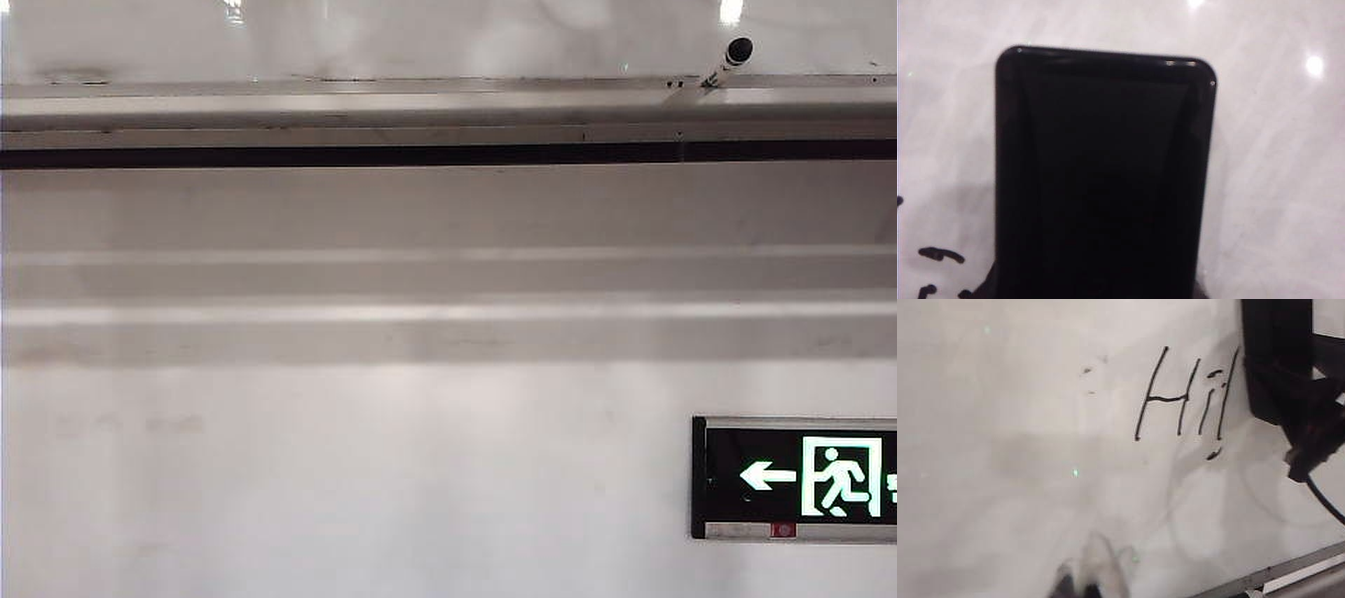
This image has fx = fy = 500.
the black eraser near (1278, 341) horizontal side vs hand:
right
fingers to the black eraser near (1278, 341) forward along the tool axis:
268 mm
